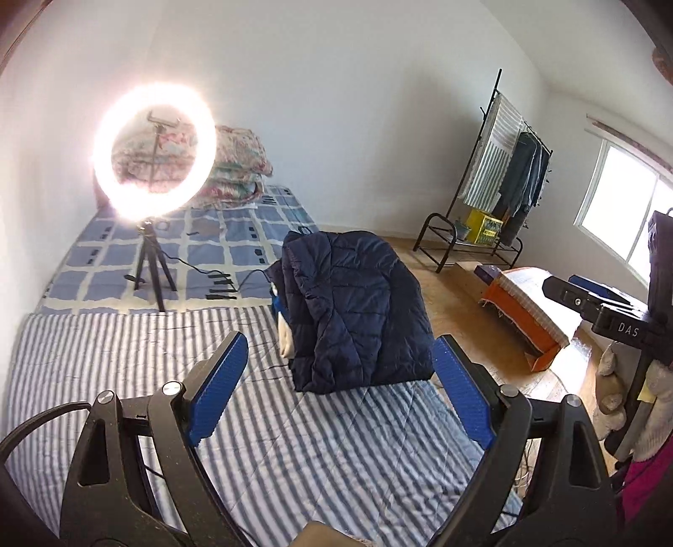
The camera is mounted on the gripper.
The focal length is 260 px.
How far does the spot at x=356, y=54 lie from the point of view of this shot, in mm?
Looks like 1191 mm.
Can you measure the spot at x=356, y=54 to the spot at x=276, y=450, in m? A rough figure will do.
Straight line: 1.84 m.
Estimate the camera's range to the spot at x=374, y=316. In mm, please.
That's 479 mm.
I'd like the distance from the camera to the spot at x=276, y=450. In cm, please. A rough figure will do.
It's roughly 34 cm from the lens.
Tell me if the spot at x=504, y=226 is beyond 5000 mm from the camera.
No
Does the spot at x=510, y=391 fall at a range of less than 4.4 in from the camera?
Yes
